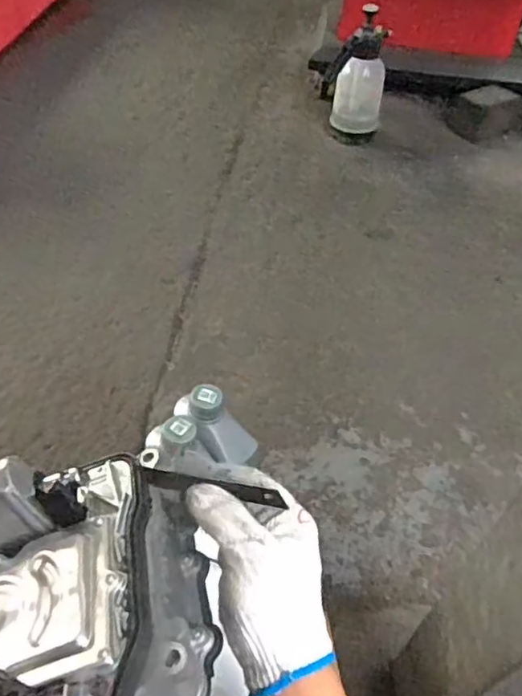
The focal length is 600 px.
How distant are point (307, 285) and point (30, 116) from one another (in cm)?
101.7

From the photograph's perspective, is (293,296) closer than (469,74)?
Yes

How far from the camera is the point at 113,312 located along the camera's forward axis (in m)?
1.152

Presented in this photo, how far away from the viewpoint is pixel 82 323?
1.118 meters

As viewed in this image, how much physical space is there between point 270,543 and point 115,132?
61.59 inches

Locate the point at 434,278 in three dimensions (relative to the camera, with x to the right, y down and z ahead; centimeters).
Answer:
(37.0, -14.9, 128.9)

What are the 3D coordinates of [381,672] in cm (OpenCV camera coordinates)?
(14.1, 37.9, 69.8)

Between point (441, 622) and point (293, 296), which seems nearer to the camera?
point (441, 622)

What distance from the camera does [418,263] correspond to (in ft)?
4.332

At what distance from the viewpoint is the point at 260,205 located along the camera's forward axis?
146.3 cm

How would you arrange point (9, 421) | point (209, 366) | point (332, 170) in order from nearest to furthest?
point (9, 421)
point (209, 366)
point (332, 170)

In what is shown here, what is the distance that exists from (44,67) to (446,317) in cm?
156.3

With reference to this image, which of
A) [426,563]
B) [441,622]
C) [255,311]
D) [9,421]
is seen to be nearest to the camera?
[441,622]

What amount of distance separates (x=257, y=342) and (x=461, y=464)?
1.360 ft

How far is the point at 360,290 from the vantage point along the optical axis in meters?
1.259

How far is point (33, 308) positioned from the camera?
3.752 feet

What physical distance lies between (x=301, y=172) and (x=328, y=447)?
89.2 centimetres

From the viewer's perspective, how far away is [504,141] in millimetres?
1797

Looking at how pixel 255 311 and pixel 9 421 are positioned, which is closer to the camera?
pixel 9 421

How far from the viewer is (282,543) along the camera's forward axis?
372mm

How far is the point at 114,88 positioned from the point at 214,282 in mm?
1019

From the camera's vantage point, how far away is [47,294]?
1174 mm

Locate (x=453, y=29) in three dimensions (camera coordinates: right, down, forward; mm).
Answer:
(548, -909, 1738)
